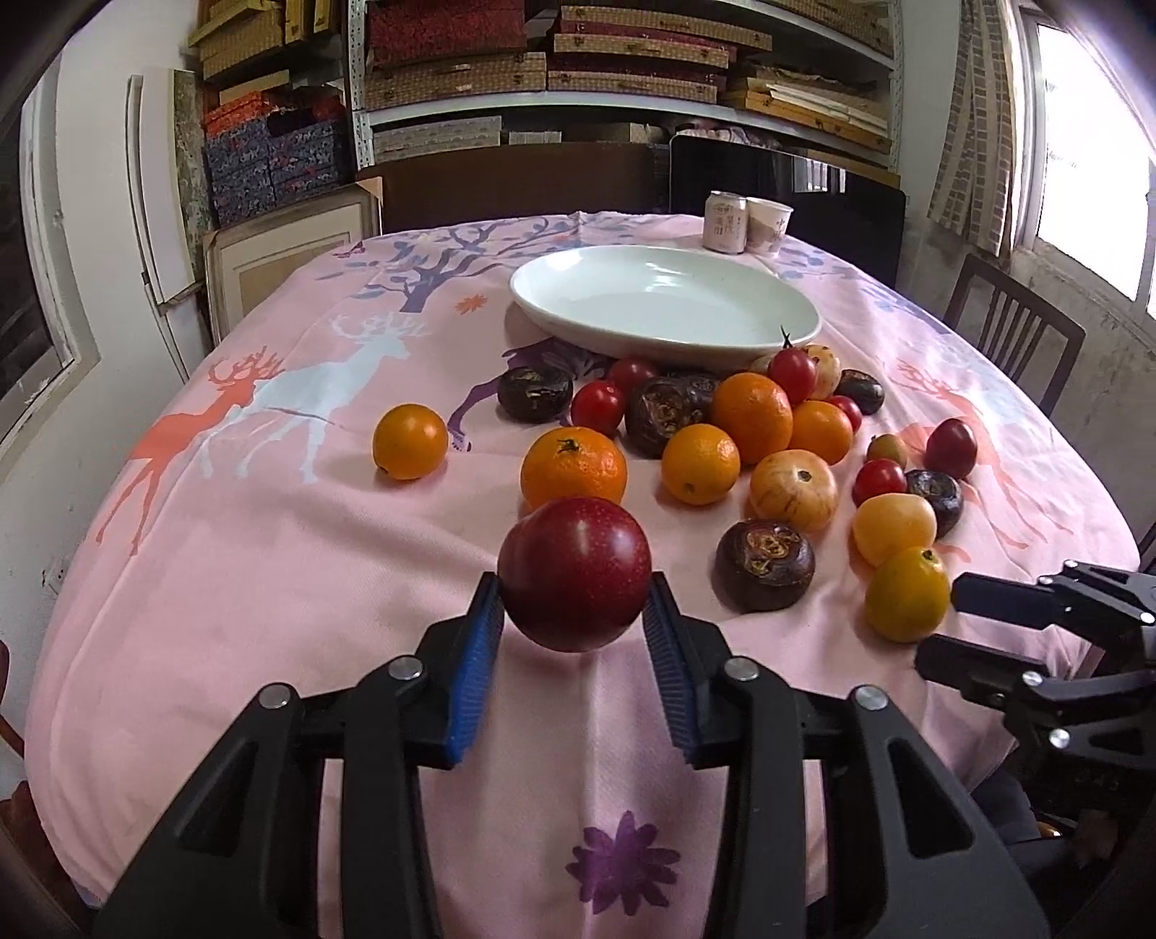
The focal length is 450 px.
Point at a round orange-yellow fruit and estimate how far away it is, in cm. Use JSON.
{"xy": [700, 458], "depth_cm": 18.6}
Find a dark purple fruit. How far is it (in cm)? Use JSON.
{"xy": [764, 565], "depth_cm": 15.2}
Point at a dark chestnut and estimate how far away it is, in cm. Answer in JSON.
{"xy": [941, 490], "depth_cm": 18.0}
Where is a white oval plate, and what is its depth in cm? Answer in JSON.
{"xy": [664, 305], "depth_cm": 36.6}
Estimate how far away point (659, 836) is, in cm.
8.8
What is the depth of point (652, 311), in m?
0.354
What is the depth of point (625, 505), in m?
0.202
